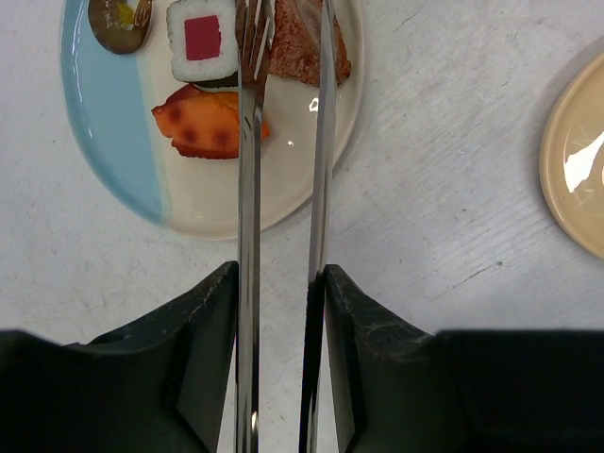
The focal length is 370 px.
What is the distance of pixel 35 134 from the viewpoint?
29.2 centimetres

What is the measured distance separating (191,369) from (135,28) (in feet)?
0.739

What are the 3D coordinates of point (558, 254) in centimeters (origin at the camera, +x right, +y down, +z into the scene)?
(13.7, 1.3, 19.1)

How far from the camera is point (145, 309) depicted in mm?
294

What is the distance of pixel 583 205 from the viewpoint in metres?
0.173

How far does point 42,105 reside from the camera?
0.928 ft

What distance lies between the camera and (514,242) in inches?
7.75

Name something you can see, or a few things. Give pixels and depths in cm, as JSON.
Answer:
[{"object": "blue-and-white plate", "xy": [113, 142], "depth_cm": 25.9}]

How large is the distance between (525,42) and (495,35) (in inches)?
0.54

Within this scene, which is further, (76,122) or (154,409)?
(76,122)

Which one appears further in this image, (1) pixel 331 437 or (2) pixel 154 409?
(1) pixel 331 437

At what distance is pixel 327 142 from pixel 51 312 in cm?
29.7

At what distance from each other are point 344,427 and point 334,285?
42mm

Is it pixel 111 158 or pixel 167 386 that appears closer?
pixel 167 386

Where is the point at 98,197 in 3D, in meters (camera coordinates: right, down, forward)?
(-0.152, -0.025, 0.285)

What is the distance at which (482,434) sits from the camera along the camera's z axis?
2.9cm

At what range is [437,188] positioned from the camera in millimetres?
204

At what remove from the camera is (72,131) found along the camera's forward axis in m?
0.260
